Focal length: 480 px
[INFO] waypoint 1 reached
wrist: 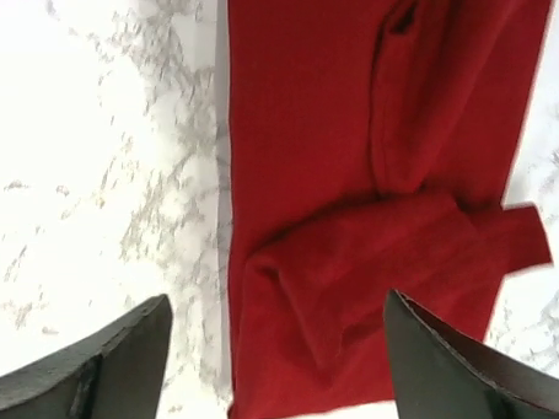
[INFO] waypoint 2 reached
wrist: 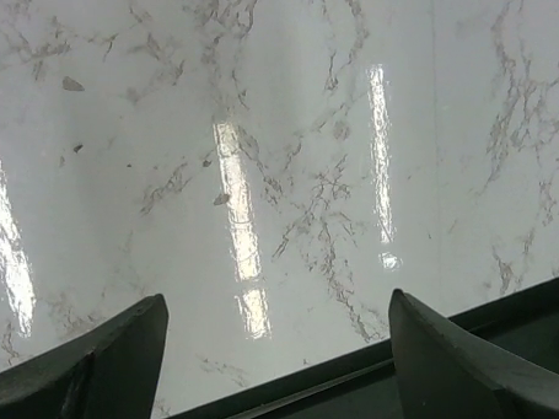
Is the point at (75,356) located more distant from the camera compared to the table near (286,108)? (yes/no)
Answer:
no
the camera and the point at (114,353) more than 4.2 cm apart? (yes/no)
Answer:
yes
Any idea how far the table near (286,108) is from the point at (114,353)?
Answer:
23.1 cm or so.
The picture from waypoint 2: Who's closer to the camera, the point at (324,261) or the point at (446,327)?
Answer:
Closer: the point at (446,327)
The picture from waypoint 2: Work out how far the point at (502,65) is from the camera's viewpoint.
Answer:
Maybe 36.9 cm.
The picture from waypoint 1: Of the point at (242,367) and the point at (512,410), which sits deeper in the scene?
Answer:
The farther one is the point at (242,367).
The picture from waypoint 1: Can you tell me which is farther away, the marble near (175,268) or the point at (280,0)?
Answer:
The marble near (175,268), by depth.
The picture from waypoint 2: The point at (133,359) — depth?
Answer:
It's roughly 11.3 cm from the lens.
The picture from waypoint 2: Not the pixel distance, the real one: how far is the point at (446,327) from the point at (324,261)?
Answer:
About 23.1 cm, straight-line.
